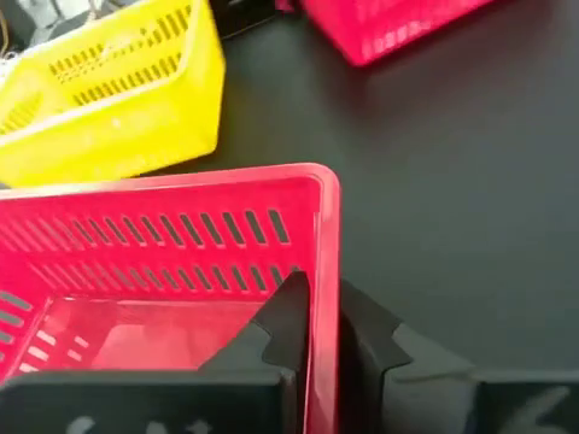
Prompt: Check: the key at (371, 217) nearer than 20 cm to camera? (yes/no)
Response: No key in view, so I can't say.

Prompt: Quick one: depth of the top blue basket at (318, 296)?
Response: I can't tell, because I don't see any top blue basket.

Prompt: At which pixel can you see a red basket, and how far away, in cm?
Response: (321, 295), 7.9 cm

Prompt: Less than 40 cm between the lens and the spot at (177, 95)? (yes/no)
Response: yes

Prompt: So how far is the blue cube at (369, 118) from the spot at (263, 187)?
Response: I don't see a blue cube.

